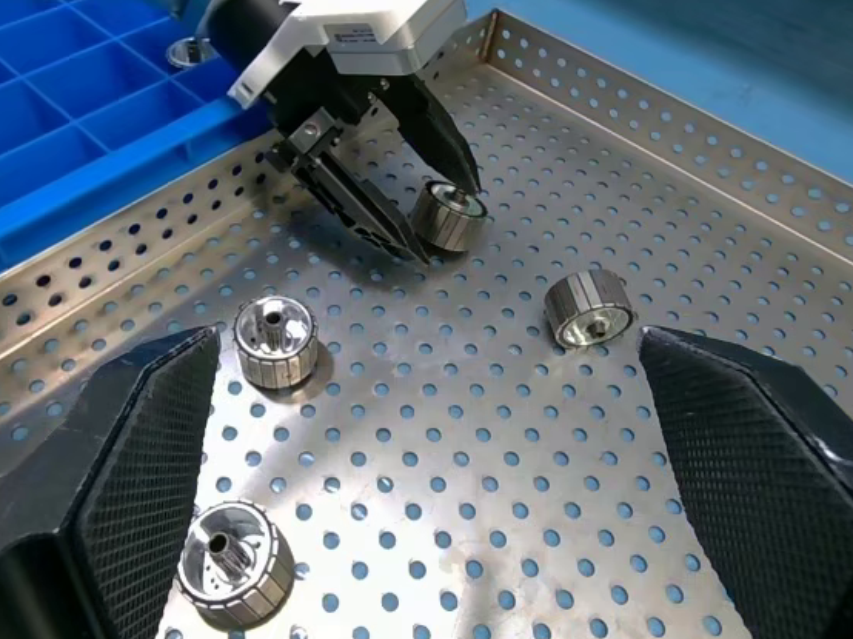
> How far should the jaws open to grab the metal roller at pixel (x=588, y=310)? In centimetres, please.
3.3 cm
